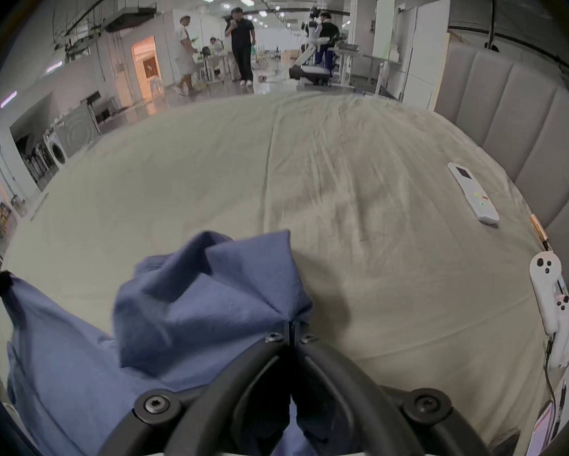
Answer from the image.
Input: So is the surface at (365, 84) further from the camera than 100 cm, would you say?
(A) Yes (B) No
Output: A
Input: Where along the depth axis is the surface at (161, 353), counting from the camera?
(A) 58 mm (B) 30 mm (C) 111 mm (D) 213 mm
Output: C
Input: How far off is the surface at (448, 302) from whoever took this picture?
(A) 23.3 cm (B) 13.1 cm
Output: B
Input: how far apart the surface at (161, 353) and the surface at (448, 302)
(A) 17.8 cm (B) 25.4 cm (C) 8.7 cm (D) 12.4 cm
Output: B
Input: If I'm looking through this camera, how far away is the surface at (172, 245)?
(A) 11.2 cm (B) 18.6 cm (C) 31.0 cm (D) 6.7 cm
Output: B
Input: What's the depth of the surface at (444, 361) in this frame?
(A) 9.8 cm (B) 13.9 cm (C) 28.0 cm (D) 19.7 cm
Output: A
